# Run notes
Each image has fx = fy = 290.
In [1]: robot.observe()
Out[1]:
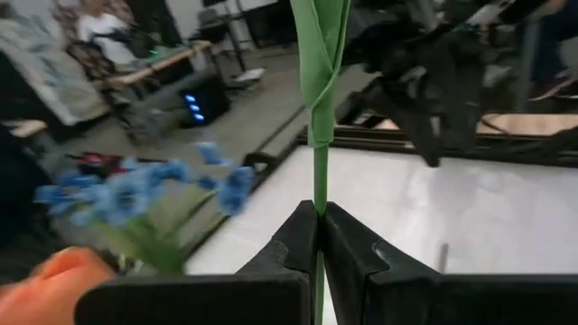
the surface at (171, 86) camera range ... 3.37 m.
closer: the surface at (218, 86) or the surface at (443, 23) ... The surface at (443, 23).
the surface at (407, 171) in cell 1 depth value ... 0.58 m.
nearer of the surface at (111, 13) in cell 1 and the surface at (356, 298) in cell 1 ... The surface at (356, 298) in cell 1.
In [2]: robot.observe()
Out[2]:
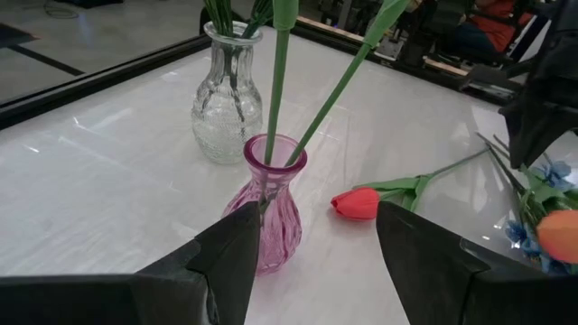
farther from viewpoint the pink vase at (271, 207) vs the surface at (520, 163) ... The surface at (520, 163).
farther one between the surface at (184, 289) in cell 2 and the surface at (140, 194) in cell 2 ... The surface at (140, 194) in cell 2.
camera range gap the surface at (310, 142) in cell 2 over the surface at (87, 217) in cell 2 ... 0.14 m.
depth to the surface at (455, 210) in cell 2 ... 0.34 m.
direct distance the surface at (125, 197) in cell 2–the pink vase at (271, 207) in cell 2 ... 0.16 m.
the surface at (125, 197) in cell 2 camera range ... 0.26 m.
